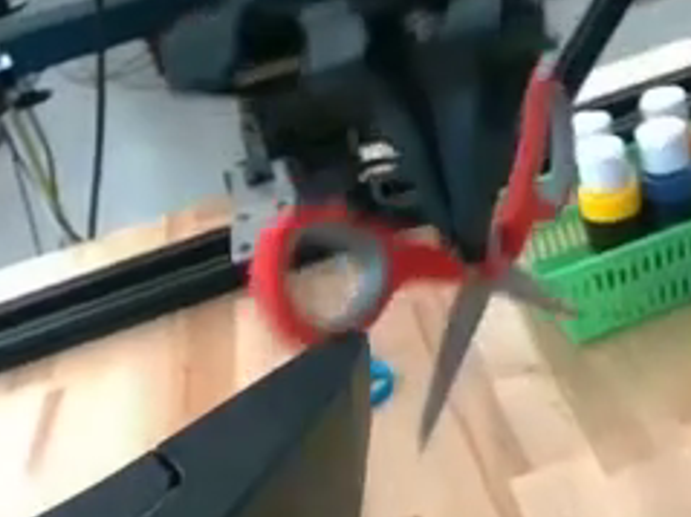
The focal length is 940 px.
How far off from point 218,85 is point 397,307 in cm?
30.0

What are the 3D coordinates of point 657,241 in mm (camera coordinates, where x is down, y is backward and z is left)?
(-9, -478, -165)

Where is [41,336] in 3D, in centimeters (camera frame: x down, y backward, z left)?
(5.3, -70.1, 20.8)

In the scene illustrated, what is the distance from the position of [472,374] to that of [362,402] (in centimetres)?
43.2

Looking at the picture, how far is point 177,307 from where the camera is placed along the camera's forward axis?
69.9 centimetres

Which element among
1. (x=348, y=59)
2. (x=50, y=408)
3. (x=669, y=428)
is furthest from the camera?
(x=50, y=408)

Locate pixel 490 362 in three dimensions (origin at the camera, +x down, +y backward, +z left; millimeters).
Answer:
(58, -527, -83)

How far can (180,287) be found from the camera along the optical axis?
0.696m

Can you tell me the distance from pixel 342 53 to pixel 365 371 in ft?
0.703

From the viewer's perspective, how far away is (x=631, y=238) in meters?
0.494

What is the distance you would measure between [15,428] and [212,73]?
385 millimetres

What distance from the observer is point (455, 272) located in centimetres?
30.1

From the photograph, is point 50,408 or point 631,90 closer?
point 50,408

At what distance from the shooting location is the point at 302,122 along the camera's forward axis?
66.1 cm

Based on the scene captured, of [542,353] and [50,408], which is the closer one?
[542,353]

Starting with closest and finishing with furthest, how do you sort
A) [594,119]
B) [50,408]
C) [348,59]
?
[348,59] → [594,119] → [50,408]

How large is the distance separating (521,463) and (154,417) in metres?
0.243

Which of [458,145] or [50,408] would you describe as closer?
[458,145]

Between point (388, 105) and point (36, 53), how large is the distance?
2.987 feet

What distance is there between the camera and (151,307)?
27.53 inches

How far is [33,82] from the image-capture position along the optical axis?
3.877ft

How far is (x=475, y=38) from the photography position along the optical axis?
0.281 meters

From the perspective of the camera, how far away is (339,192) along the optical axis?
69.2 centimetres
